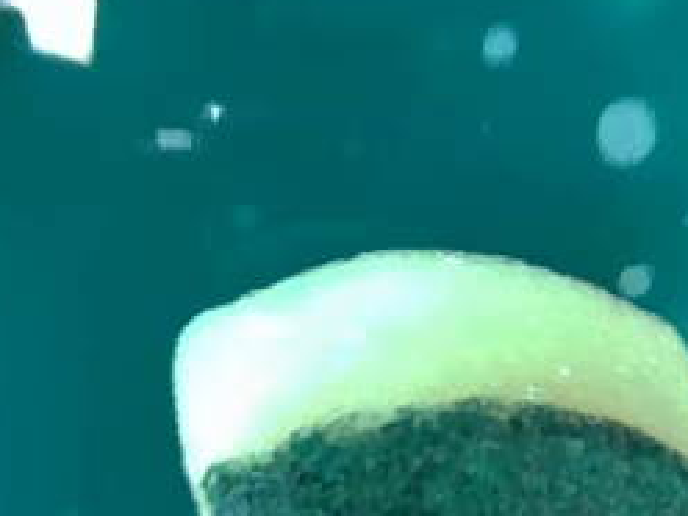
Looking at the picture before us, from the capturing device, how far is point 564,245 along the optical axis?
0.143 m

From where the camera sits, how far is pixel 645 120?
14.3cm

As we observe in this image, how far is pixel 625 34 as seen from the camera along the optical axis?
5.58 inches

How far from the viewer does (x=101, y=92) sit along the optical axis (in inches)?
5.32

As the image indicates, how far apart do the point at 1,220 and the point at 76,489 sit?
0.137ft

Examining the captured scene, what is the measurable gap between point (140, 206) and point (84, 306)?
0.017 meters

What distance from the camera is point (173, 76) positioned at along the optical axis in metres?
0.136

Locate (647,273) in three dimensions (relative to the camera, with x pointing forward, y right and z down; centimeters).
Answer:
(14.5, 5.0, 0.2)

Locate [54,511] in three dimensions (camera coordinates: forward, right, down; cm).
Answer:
(13.9, -4.4, 3.9)

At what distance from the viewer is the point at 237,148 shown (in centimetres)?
13.8

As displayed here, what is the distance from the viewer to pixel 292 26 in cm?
13.7

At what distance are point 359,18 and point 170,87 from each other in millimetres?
30

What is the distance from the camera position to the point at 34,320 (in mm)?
136

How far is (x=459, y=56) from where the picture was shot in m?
0.140

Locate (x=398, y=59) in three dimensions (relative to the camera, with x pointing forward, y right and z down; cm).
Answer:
(13.9, 0.8, -2.9)

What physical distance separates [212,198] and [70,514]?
0.175ft

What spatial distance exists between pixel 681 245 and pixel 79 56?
0.318 ft
